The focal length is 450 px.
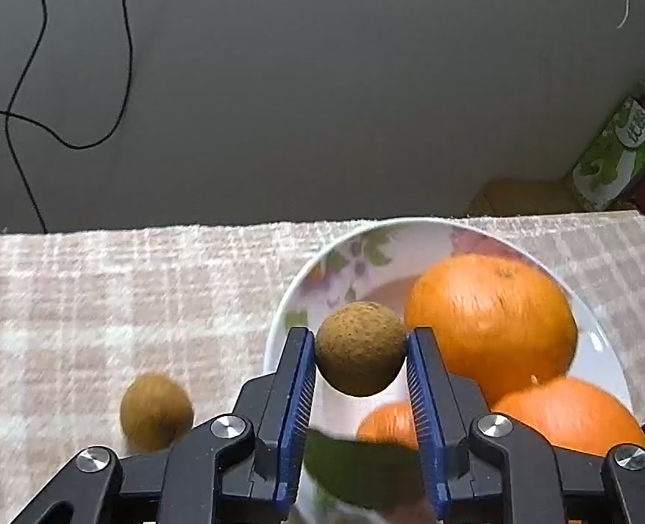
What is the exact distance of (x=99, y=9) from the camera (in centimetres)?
33.3

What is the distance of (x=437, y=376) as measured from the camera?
9.6cm

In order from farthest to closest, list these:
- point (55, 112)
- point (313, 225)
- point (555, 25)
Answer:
1. point (555, 25)
2. point (55, 112)
3. point (313, 225)

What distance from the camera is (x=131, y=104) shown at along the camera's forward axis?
0.446 meters

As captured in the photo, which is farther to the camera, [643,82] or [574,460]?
[643,82]

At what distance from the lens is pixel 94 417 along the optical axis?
154mm

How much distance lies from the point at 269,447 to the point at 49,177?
0.519m

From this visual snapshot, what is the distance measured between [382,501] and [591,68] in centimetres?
72.3

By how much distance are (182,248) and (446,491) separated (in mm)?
176

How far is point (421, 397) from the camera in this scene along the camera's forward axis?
9.2cm

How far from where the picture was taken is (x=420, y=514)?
150mm

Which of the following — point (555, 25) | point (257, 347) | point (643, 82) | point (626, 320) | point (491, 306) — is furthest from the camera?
point (643, 82)

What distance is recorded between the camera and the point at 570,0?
1.525 feet

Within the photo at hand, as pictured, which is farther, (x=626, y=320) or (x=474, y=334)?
(x=626, y=320)

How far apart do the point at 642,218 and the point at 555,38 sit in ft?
1.035

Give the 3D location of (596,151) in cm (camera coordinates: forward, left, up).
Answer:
(75.0, -53.5, 20.9)

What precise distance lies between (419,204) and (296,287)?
62.0 cm

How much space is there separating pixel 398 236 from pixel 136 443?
0.145 metres

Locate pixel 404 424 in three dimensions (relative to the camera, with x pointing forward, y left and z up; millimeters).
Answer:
(130, -24, -50)

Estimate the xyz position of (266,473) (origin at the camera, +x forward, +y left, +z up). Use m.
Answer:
(0.076, 0.011, -0.039)

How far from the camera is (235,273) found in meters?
0.212

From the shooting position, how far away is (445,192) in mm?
752
